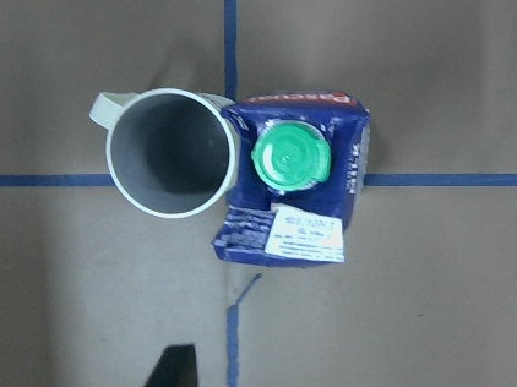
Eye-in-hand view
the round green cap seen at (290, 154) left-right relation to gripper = left
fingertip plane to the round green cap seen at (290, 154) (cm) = 10
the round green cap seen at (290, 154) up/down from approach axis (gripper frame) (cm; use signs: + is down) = -5
